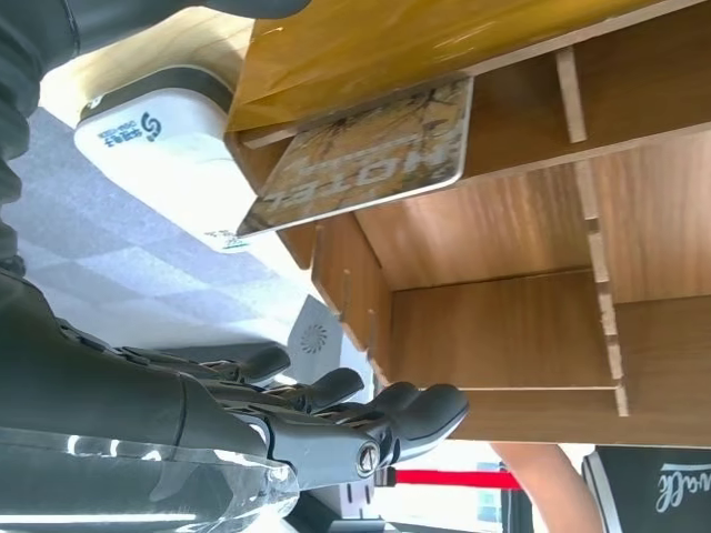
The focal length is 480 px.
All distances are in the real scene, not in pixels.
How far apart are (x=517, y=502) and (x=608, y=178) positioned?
364.9 cm

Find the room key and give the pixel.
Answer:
[364,154]

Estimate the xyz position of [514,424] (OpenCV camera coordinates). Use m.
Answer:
(0.067, 0.067, 0.203)

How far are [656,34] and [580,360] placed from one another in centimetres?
11.0

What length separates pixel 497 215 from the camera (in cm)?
19.1

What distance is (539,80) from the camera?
0.133 metres

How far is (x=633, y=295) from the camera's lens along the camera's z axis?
200 millimetres

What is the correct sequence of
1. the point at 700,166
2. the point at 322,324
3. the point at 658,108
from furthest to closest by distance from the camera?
the point at 322,324 > the point at 700,166 > the point at 658,108

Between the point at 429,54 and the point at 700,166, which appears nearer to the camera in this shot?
the point at 429,54

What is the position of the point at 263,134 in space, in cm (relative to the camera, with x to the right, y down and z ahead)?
(-2.7, -3.9, 14.0)

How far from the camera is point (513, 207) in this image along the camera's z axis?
186mm

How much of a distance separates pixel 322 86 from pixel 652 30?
8.6 centimetres

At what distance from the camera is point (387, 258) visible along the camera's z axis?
220mm

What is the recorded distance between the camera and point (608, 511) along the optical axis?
77.1 cm

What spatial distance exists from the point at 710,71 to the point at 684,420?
126 millimetres

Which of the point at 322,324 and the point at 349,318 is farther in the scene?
the point at 322,324

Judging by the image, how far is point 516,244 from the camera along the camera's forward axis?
198 millimetres

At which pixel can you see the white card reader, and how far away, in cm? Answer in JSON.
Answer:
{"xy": [169, 139], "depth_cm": 20.2}

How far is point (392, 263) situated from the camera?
22.2 centimetres
